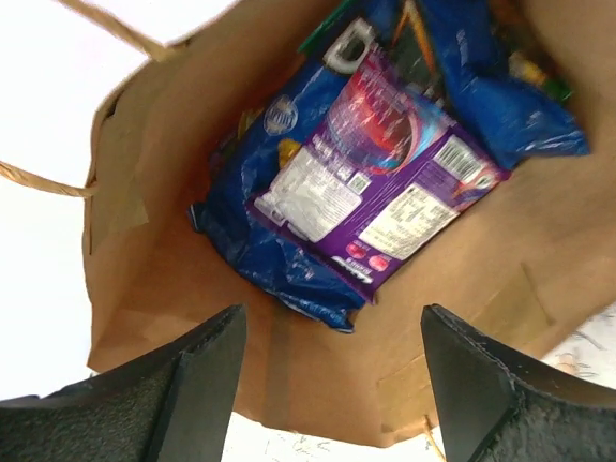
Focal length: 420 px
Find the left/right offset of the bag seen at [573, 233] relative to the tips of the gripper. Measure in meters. 0.121 m to the right.
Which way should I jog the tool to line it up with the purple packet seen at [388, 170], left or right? Right.
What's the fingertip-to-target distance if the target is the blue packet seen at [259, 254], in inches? 8.8 in.
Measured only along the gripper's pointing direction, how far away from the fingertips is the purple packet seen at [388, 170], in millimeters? 149 mm.
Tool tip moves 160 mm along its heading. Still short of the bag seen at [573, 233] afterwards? No.
